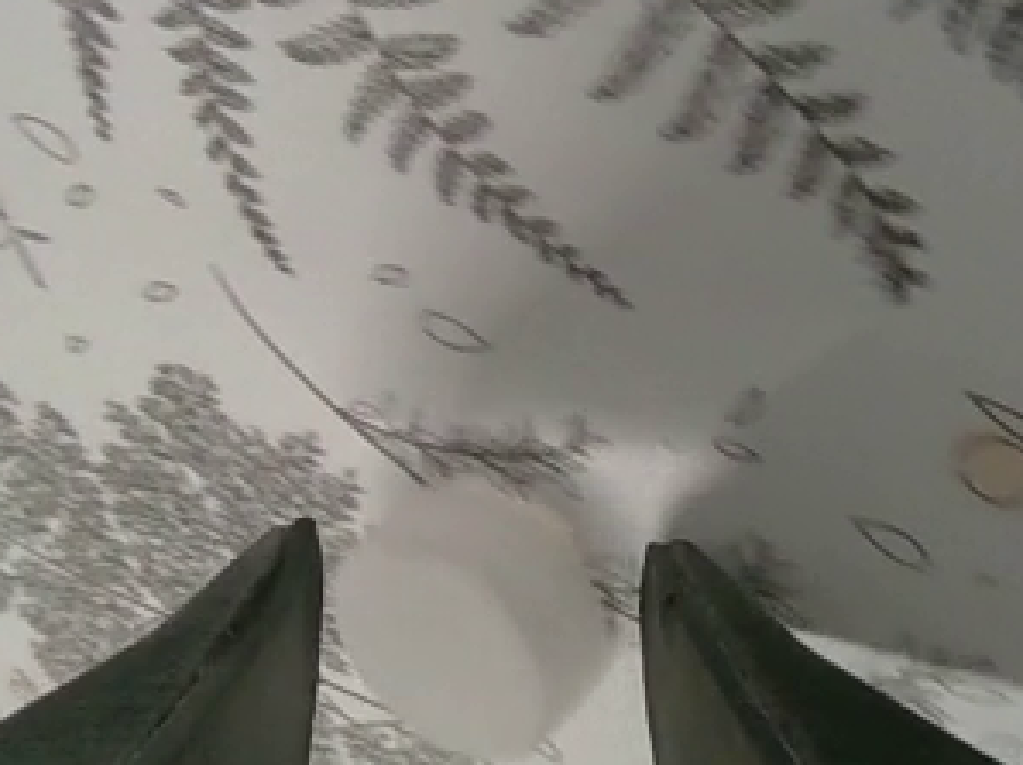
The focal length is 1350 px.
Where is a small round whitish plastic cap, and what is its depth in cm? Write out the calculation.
Position in the image: (472, 626)
Opposite edges: (375, 525), (575, 703)
Apparent size = √((575 − 375)² + (703 − 525)²) = 268 px
Real size ≈ 3.3 cm
Depth = focal length × real size ÷ apparent size = 1350 × 3.3 ÷ 268 = 16.6 cm
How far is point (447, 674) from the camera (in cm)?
16.1
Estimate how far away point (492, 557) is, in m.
0.157
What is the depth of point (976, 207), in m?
0.113
